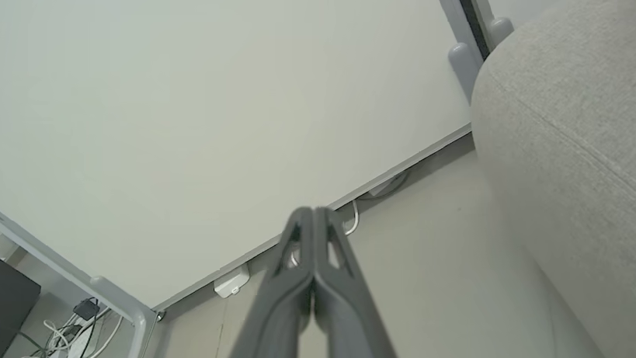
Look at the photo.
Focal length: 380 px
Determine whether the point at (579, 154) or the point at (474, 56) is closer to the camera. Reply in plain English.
Should be the point at (579, 154).
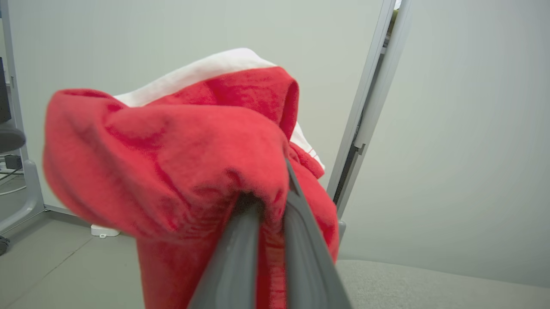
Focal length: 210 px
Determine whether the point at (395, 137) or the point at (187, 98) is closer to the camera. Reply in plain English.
Should be the point at (187, 98).
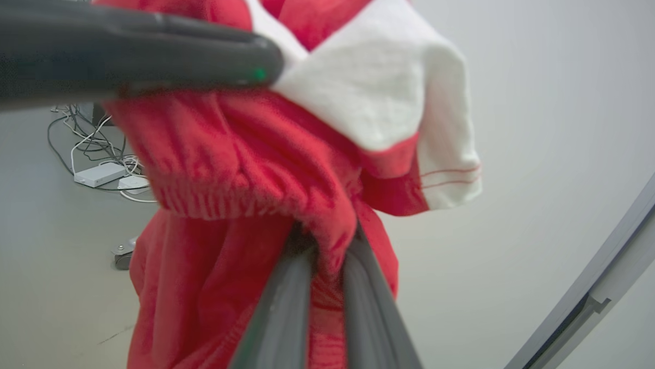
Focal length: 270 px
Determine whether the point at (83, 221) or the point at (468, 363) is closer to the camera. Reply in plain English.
Should be the point at (468, 363).
